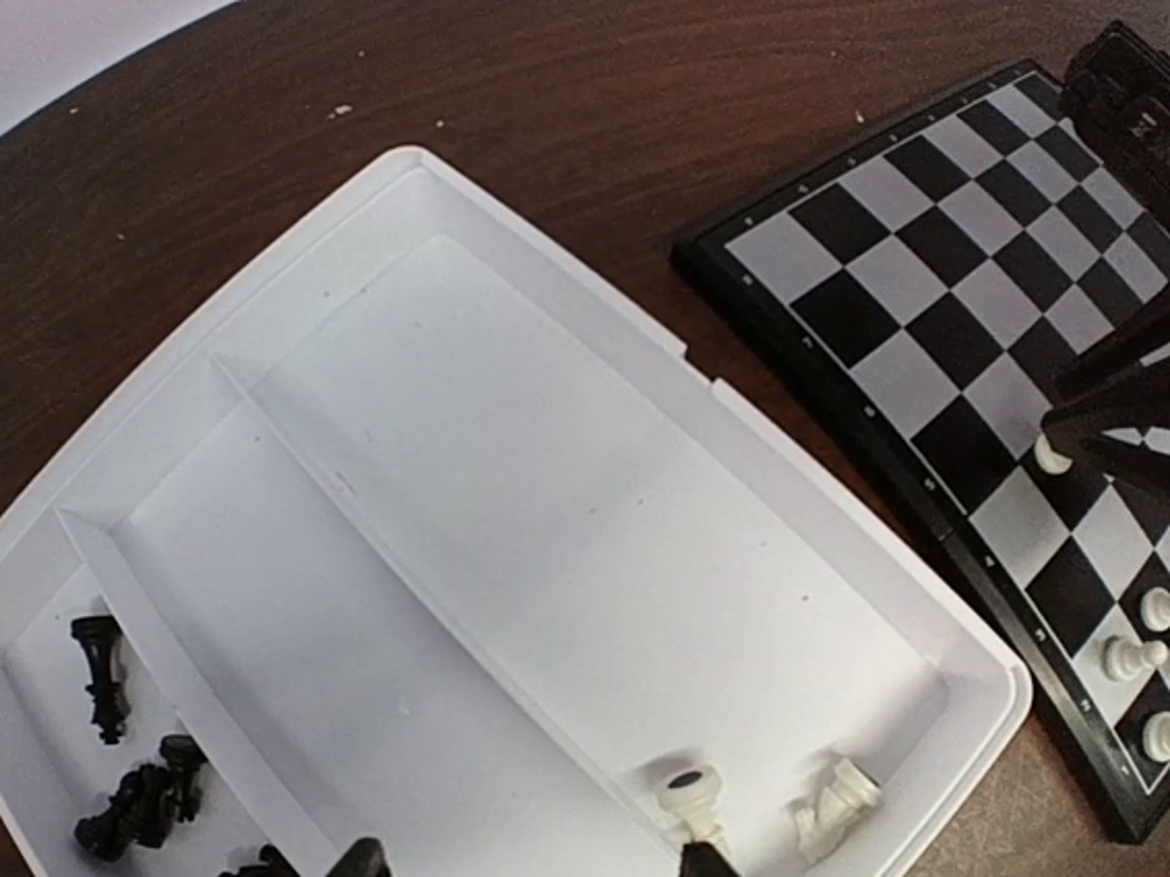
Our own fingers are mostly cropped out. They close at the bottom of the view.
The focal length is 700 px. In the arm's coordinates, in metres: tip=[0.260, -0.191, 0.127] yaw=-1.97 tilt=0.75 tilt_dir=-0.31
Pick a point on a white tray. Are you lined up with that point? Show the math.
White tray: pixel (455, 565)
Where the gripper would land if it went straight down: (563, 806)
Error right in the image ≈ -0.035 m
Error up in the image ≈ 0.075 m
Image right, in the arm's axes = (cos(yaw), sin(yaw)) = (cos(-1.97), sin(-1.97)) = (-0.389, -0.921)
Image up, in the arm's axes = (-sin(yaw), cos(yaw)) = (0.921, -0.389)
Move = error right × image right + error up × image up = -0.035 × (-0.389, -0.921) + 0.075 × (0.921, -0.389) = (0.083, 0.003) m
Goal = tip + move = (0.260, -0.191) + (0.083, 0.003) = (0.343, -0.188) m
Distance to move = √(0.083² + 0.003²) = 0.083 m
Lined up (within 0.02 m)? 0.083 ≥ 0.02, so no
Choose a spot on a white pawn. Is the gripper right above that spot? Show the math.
White pawn: pixel (1125, 658)
Where the gripper would land if it went straight down: (563, 806)
Error right in the image ≈ 0.196 m
Error up in the image ≈ 0.030 m
Image right, in the arm's axes = (cos(yaw), sin(yaw)) = (cos(-1.97), sin(-1.97)) = (-0.389, -0.921)
Image up, in the arm's axes = (-sin(yaw), cos(yaw)) = (0.921, -0.389)
Move = error right × image right + error up × image up = 0.196 × (-0.389, -0.921) + 0.030 × (0.921, -0.389) = (-0.049, -0.192) m
Goal = tip + move = (0.260, -0.191) + (-0.049, -0.192) = (0.211, -0.383) m
Distance to move = √((-0.049)² + (-0.192)²) = 0.198 m
Lined up (within 0.02 m)? 0.198 ≥ 0.02, so no
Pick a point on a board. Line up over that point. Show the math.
Board: pixel (918, 278)
Where the gripper would land if it went straight down: (563, 806)
Error right in the image ≈ 0.138 m
Error up in the image ≈ 0.179 m
Image right, in the arm's axes = (cos(yaw), sin(yaw)) = (cos(-1.97), sin(-1.97)) = (-0.389, -0.921)
Image up, in the arm's axes = (-sin(yaw), cos(yaw)) = (0.921, -0.389)
Move = error right × image right + error up × image up = 0.138 × (-0.389, -0.921) + 0.179 × (0.921, -0.389) = (0.111, -0.197) m
Goal = tip + move = (0.260, -0.191) + (0.111, -0.197) = (0.371, -0.388) m
Distance to move = √(0.111² + (-0.197)²) = 0.226 m
Lined up before the move (within 0.02 m)? 0.226 ≥ 0.02, so no
